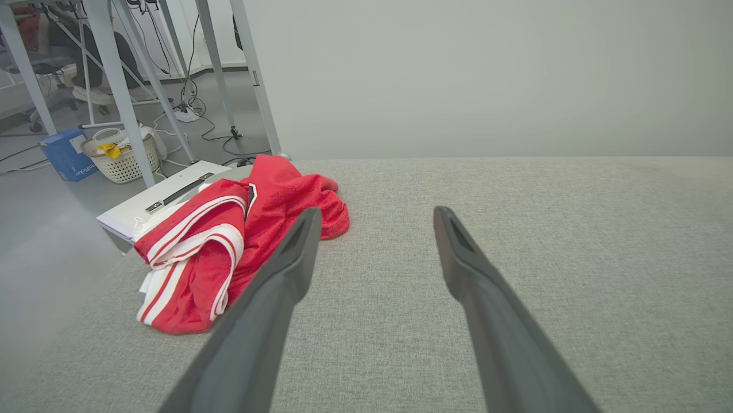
Operator: Are the camera and the surface at (89, 175) separated by more than 49 centimetres?
Robot: Yes
Operator: Could you estimate how far the surface at (582, 308) is from the camera? Write numbers in words.
Robot: Twenty-one centimetres
Operator: Find a white lattice basket and give the pixel. Write null for anything that's not in the picture.
Robot: (123, 163)
Operator: Does this frame include the blue box?
Robot: Yes
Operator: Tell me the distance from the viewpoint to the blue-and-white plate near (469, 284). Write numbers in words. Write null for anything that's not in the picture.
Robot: null
